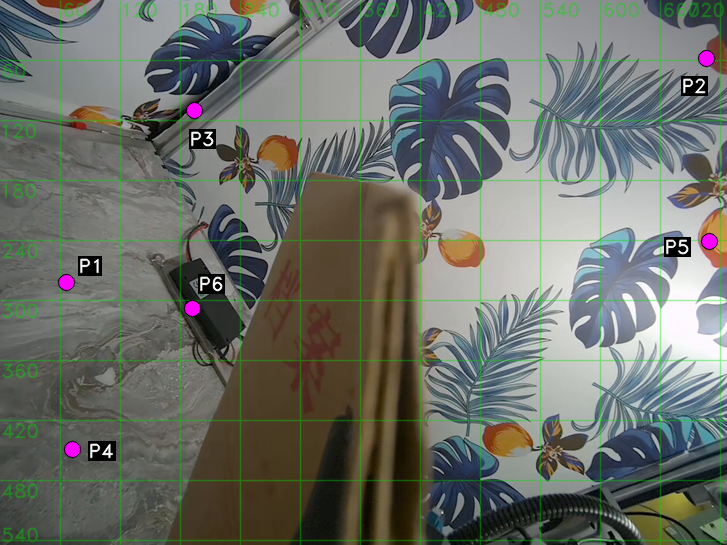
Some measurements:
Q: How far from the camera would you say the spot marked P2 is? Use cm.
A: Around 51.4cm.
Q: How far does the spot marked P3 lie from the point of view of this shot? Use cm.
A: Close to 64.2cm.
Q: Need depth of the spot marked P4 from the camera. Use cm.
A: Close to 31.1cm.
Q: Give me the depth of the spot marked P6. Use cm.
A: The camera is 50.6cm from the spot marked P6.
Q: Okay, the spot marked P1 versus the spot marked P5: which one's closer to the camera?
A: Going with the spot marked P1.
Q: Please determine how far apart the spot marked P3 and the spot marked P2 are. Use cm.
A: That's roughly 91.0cm.
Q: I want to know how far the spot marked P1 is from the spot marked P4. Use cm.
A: Estimated: 16.9cm.
